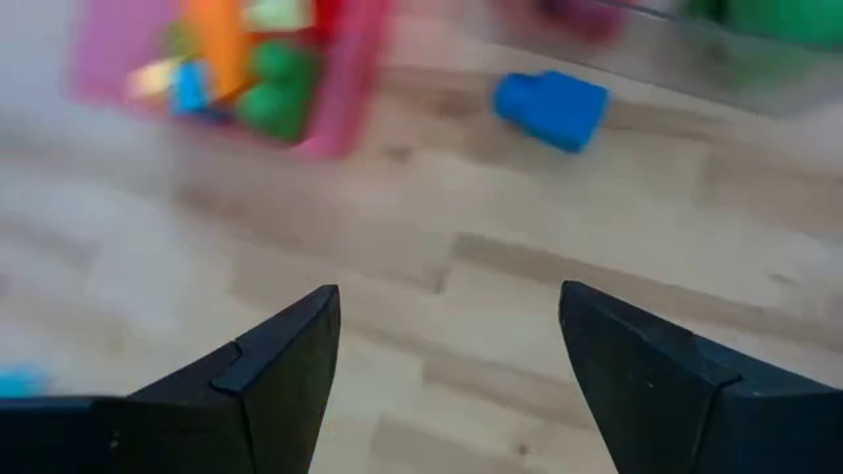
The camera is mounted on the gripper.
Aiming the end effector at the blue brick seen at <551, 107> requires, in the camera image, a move up.
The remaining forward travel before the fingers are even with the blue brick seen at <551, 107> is 151 mm.
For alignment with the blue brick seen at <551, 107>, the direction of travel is right.
